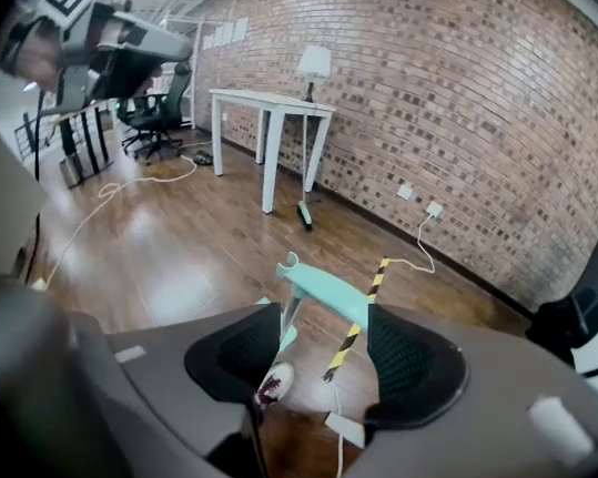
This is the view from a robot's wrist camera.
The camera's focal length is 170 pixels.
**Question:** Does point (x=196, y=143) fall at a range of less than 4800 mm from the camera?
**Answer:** yes

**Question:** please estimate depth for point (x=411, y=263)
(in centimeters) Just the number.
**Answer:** 108.0

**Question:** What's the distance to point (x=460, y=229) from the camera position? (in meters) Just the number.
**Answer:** 0.891

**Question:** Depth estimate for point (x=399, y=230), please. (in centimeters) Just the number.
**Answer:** 121.8

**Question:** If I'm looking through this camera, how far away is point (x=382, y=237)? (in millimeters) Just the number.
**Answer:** 1236

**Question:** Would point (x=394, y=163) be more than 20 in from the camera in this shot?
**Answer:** yes

